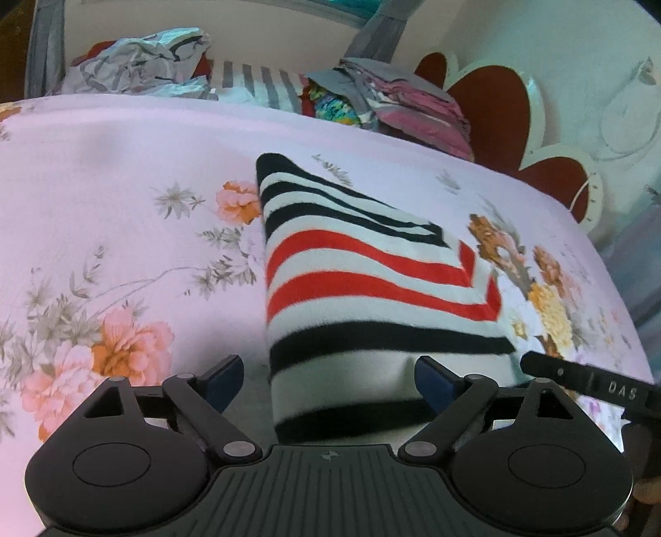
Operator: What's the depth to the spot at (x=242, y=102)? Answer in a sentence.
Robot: The distance from the camera to the spot at (x=242, y=102) is 37.9 in.
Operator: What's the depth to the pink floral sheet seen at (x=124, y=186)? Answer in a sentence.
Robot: The distance from the camera to the pink floral sheet seen at (x=124, y=186) is 9.1 in.
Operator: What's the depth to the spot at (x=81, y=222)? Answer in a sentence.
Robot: The distance from the camera to the spot at (x=81, y=222) is 7.4 in.
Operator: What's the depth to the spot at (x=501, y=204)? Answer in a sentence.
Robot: The distance from the camera to the spot at (x=501, y=204) is 20.9 in.
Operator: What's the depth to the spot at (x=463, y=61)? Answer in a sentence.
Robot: The distance from the camera to the spot at (x=463, y=61) is 49.7 in.
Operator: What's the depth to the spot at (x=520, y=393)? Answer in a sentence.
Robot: The distance from the camera to the spot at (x=520, y=393) is 3.2 in.
